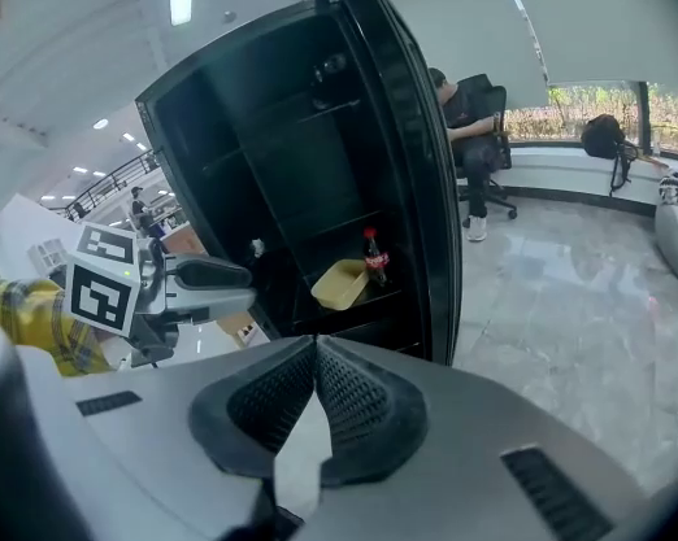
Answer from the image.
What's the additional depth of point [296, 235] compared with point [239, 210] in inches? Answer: 7.6 inches.
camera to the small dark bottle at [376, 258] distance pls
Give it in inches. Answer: 17.9 inches.
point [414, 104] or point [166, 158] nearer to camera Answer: Point [414, 104].
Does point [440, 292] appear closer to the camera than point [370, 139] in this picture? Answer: No.
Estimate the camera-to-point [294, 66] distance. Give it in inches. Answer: 8.3 inches.
